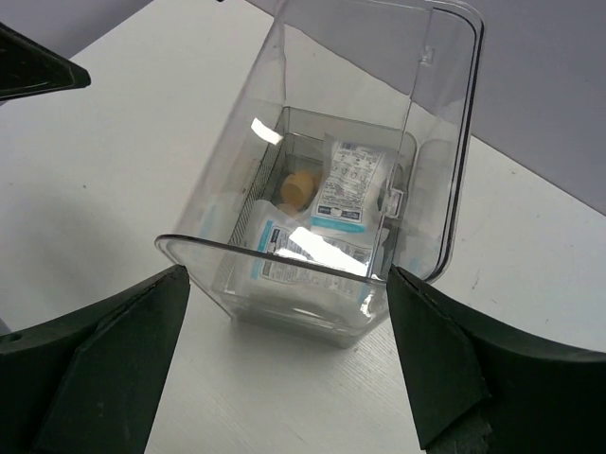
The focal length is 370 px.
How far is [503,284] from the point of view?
534mm

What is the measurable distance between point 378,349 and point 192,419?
0.26m

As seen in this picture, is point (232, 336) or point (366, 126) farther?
point (232, 336)

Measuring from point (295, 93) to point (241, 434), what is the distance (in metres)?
0.42

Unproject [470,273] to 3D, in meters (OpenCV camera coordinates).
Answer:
(0.244, 0.060, 0.540)

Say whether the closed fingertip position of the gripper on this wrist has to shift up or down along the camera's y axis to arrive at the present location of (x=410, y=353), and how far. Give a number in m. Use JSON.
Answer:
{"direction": "down", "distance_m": 0.022}

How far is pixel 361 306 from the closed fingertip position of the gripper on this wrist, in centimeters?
23.7

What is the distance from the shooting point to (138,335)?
0.341ft

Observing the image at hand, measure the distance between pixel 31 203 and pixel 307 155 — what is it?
0.46 metres

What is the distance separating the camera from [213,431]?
1.513ft

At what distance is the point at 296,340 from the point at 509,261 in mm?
335

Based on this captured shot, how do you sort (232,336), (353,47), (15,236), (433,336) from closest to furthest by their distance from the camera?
1. (433,336)
2. (353,47)
3. (232,336)
4. (15,236)

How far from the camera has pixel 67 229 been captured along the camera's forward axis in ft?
1.86

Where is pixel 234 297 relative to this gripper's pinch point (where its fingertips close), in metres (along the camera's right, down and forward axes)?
(-0.069, 0.054, 0.256)

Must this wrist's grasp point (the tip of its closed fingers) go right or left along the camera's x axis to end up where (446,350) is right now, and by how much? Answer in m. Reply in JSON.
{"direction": "right", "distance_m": 0.041}

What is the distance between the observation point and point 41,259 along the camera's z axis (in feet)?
1.80

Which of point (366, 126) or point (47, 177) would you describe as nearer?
point (366, 126)

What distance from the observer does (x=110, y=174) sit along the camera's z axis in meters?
0.61

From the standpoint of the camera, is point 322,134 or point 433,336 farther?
point 322,134

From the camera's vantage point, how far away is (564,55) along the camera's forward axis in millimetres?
461

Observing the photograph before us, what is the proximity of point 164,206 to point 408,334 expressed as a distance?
1.744 feet

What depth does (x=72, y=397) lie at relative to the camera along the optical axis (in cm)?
7.5

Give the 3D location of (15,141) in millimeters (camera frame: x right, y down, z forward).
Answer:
(-496, -157, 632)

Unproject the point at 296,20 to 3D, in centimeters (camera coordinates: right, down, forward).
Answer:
(-0.6, -20.2, 34.9)

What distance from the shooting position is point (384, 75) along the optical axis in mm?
371

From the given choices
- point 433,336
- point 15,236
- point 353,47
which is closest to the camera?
point 433,336

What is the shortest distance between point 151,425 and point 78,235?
0.54 meters
